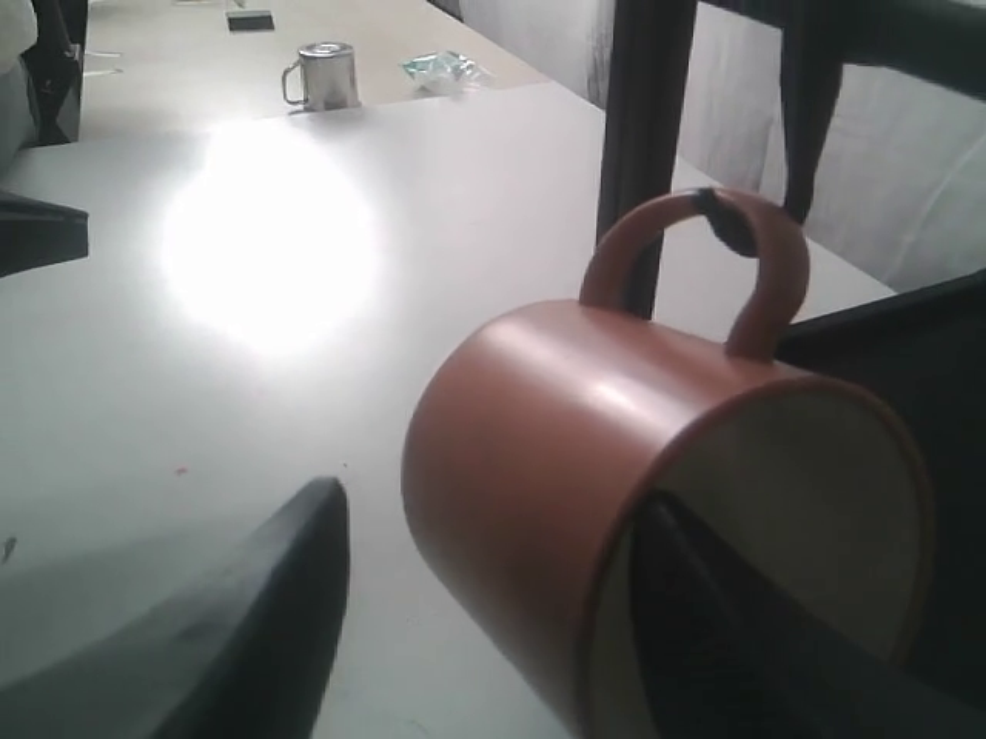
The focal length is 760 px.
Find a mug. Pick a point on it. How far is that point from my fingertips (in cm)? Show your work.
Where the fingertips would meet: at (487, 538), depth ≈ 12.0 cm
Mug: at (327, 62), depth ≈ 99.0 cm
Ahead = object depth − fingertip depth = 99.0 − 12.0 = 87.0 cm
Right of the fingertips ≈ -21.1 cm
Down from the fingertips ≈ -38.8 cm
Distance = √(ahead² + right² + down²) = √(87.0² + (-21.1)² + (-38.8)²) = 97.6 cm
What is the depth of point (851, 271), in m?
0.655
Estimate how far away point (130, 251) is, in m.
0.700
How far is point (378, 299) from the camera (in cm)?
62.6
